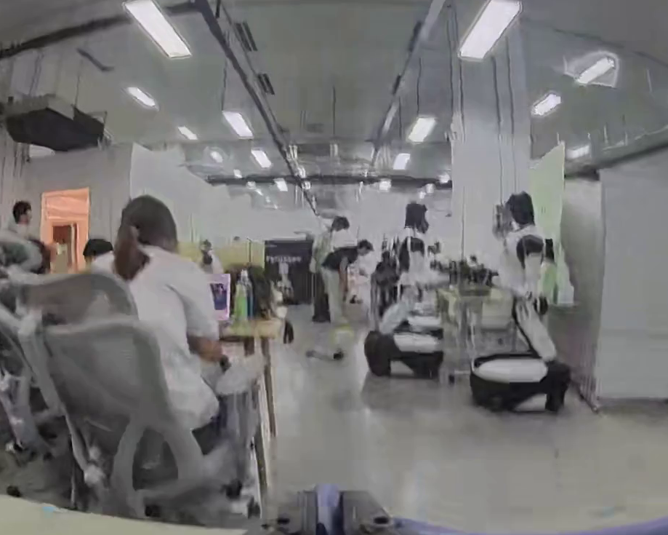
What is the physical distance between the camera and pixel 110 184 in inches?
238.03

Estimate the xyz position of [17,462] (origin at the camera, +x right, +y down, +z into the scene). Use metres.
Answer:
(-1.614, 0.933, 1.529)

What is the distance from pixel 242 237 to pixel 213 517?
6.694m

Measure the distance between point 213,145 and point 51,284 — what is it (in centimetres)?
757.6

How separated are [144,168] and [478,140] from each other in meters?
5.202

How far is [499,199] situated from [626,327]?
325.0cm

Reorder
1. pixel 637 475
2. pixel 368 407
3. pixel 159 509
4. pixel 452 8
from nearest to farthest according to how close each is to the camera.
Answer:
pixel 159 509
pixel 637 475
pixel 368 407
pixel 452 8

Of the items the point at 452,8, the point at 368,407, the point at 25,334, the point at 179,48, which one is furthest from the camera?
the point at 452,8

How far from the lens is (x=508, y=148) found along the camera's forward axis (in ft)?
18.086

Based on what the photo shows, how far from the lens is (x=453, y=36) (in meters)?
5.749

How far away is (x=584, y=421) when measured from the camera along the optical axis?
2.375 m

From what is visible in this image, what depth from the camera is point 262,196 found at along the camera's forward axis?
7.647 metres

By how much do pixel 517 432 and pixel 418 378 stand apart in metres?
1.221

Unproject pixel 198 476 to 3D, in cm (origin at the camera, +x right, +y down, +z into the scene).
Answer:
(-35.4, 53.6, 94.6)

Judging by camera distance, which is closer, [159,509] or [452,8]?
[159,509]

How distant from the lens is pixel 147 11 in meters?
3.180

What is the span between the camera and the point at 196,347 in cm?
117.0

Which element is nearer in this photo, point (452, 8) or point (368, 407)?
point (368, 407)

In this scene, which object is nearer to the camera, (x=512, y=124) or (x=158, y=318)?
(x=158, y=318)

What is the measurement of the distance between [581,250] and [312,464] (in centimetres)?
264.2

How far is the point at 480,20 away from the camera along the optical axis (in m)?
3.450

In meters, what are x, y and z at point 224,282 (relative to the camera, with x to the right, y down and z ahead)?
(-0.485, 0.062, 1.792)

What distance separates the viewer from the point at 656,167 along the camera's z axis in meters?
6.341
